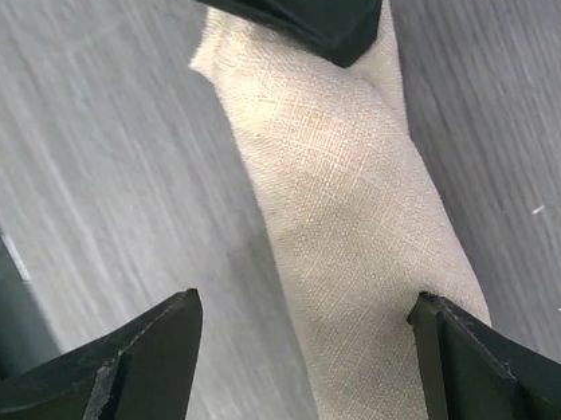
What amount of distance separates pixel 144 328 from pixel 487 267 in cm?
11.2

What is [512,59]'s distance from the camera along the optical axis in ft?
0.522

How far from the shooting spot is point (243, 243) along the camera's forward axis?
7.08 inches

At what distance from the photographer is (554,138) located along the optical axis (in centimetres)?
16.0

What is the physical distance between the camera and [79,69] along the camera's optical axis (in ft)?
0.594

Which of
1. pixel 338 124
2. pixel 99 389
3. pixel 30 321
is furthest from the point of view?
pixel 30 321

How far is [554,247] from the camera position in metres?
0.163

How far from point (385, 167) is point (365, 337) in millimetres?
47

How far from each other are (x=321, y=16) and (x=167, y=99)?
0.222 ft

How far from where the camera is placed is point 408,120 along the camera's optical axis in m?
0.166

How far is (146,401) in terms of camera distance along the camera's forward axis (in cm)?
10.5

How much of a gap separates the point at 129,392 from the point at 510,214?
0.416 feet

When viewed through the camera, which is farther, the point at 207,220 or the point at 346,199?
the point at 207,220

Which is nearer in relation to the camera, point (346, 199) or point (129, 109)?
point (346, 199)

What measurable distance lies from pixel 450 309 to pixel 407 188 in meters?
0.036

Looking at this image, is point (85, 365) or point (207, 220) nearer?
point (85, 365)

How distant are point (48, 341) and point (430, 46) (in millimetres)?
176

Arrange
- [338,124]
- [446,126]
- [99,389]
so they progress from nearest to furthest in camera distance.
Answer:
1. [99,389]
2. [338,124]
3. [446,126]

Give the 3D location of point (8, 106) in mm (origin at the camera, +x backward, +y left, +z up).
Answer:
(-187, 92, 35)

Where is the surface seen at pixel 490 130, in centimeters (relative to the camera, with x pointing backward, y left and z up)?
(-16.2, -6.6, 2.5)

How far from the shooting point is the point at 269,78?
141 mm

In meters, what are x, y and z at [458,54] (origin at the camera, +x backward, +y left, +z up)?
(-0.161, -0.055, 0.048)

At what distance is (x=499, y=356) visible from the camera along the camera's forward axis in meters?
0.093
